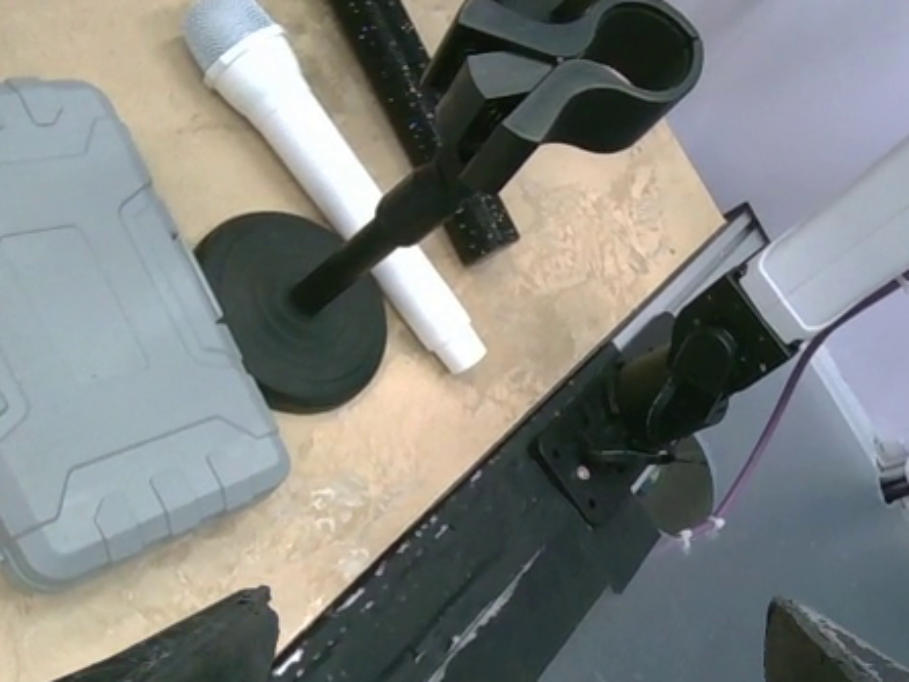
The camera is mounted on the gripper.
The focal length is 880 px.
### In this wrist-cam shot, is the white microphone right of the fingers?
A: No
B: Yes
A

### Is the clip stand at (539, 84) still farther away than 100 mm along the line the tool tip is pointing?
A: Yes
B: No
A

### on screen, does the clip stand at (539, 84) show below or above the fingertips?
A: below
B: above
B

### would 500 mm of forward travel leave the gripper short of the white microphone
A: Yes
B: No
B

